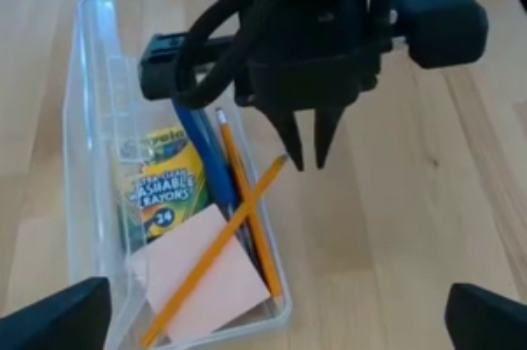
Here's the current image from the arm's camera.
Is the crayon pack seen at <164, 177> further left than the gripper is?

yes

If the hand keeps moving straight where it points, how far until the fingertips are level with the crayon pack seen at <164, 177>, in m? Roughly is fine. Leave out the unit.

0.26

